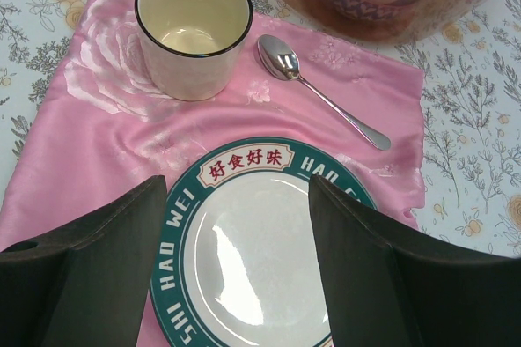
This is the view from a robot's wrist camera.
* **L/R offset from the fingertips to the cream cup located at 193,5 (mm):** 41 left
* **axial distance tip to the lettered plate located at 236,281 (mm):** 9
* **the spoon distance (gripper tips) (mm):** 220
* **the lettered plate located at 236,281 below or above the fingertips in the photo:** below
